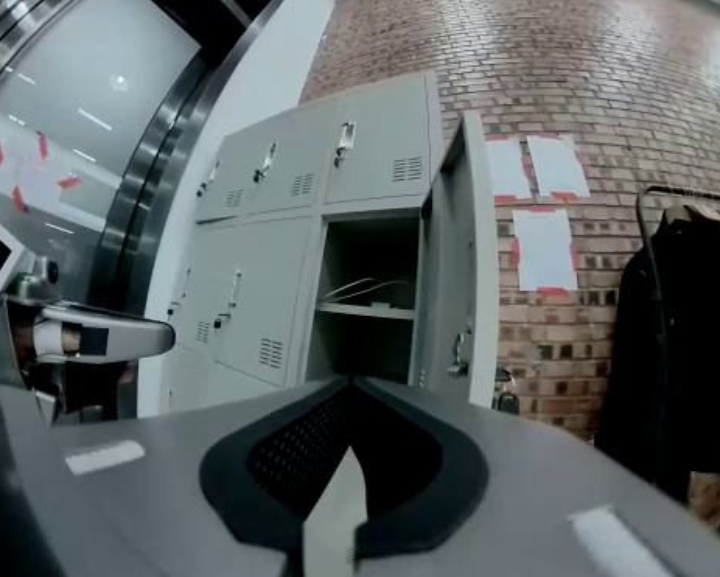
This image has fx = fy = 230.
(1) Quick check: how far is the door at 459,280 from the spot at 212,327?
Solution: 673 millimetres
(2) Which is further into the scene, the spot at 535,272 or the door at 459,280?
Solution: the spot at 535,272
(3) What distance separates the spot at 473,134 from the spot at 468,160?
Solution: 36 millimetres
